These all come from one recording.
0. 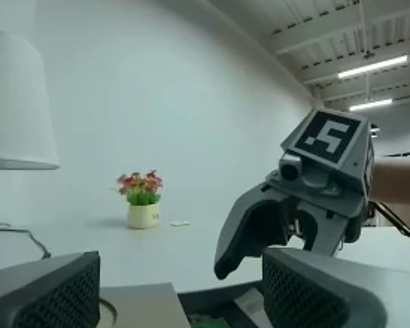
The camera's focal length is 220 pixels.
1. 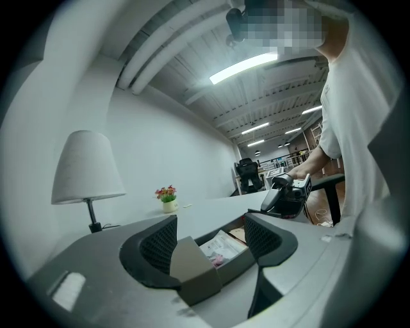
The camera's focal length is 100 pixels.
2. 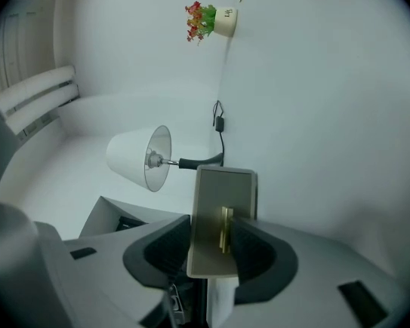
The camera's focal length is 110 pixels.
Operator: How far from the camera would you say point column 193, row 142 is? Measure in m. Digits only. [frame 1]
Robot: 2.16
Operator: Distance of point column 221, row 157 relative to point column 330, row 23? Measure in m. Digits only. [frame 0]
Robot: 2.41
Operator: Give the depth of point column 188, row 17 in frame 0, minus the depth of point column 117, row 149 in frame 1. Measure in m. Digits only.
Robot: 0.97
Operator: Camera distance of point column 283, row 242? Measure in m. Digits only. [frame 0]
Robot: 0.25
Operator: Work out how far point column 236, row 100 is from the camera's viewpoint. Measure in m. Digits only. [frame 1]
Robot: 2.53
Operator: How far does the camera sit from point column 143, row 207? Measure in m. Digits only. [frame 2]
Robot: 0.53
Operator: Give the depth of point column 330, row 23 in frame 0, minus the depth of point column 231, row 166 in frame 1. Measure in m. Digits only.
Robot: -1.38
